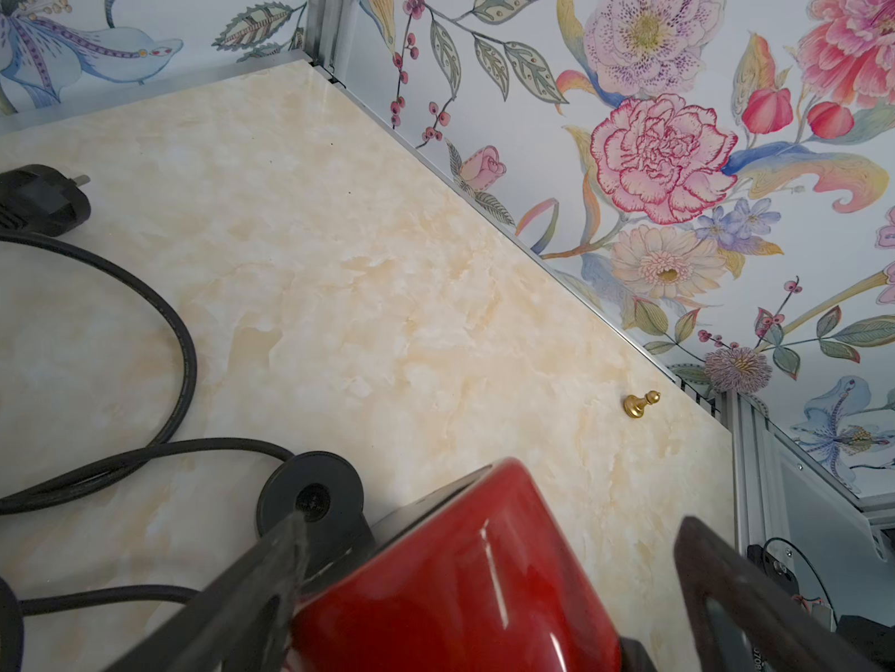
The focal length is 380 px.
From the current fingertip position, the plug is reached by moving 10.6 in to the left, 1.9 in up and 6.8 in forward.
